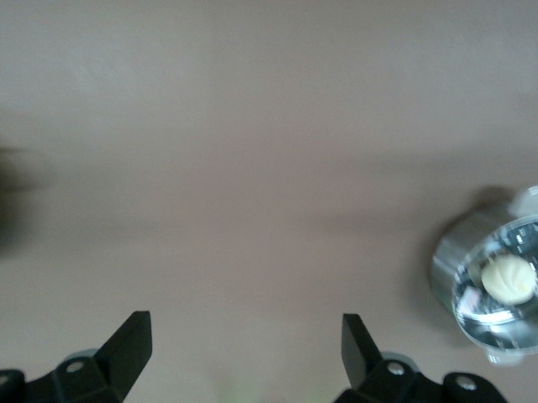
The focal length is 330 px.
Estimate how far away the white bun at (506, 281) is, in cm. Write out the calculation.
Physical span ≈ 8.3 cm
Edges: (497, 300), (519, 257)
Span in pixels = √((519 - 497)² + (300 - 257)²) = 48 px
Depth = focal length × physical span / span in pixels = 330 × 8.3 / 48 = 57.1 cm
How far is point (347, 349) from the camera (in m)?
0.14
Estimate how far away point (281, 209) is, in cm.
54.4
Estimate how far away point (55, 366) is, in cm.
63.9
